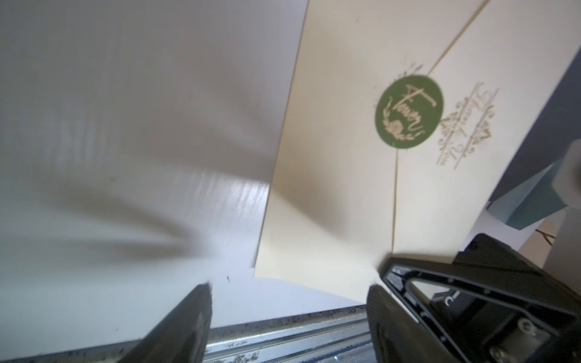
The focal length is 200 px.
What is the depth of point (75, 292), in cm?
9.2
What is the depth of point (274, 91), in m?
0.09
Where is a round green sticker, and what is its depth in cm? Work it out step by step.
Position in the image: (410, 105)
Opposite edges: (382, 95), (436, 127)
Size in the image = sqrt((436 - 382)**2 + (127 - 95)**2) = 63 px
Physical size ~ 3.2 cm
Distance = focal length * physical size / size in the image = 200 * 3.2 / 63 = 10.2 cm
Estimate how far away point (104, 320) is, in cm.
10.3
